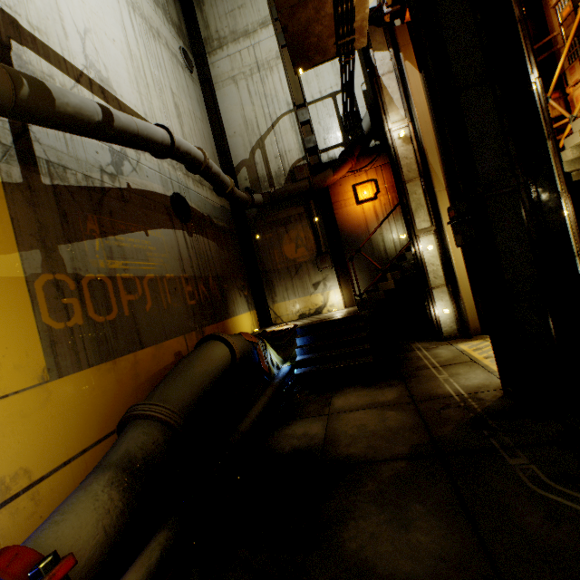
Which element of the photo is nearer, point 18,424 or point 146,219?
point 18,424

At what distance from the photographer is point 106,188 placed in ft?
17.9

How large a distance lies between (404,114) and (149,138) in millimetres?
6611

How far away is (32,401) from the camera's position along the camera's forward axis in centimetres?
349

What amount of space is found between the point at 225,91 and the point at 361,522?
13905 millimetres

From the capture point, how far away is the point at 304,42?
7098 mm

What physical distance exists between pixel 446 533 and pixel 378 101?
9.26 metres

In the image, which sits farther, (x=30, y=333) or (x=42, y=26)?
(x=42, y=26)

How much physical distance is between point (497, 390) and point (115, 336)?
6.33 m

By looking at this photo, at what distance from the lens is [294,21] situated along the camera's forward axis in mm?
6480

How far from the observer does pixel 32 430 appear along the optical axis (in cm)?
342

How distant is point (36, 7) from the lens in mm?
4914

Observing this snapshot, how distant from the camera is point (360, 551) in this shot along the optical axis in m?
2.53

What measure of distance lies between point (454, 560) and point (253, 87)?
1385 centimetres

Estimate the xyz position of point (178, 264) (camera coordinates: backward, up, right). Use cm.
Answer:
(-717, 64, -275)

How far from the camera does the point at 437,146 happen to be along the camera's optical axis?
303 inches

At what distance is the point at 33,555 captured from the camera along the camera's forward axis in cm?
226

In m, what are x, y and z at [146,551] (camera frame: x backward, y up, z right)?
(-2.71, -2.44, -1.34)

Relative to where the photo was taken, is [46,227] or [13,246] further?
[46,227]

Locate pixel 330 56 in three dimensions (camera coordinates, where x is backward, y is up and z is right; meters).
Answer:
(-7.76, 6.25, 1.08)

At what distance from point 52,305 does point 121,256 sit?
1668mm

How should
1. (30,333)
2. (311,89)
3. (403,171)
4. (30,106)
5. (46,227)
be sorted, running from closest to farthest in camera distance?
1. (30,106)
2. (30,333)
3. (46,227)
4. (403,171)
5. (311,89)

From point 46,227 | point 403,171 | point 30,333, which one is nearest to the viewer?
point 30,333
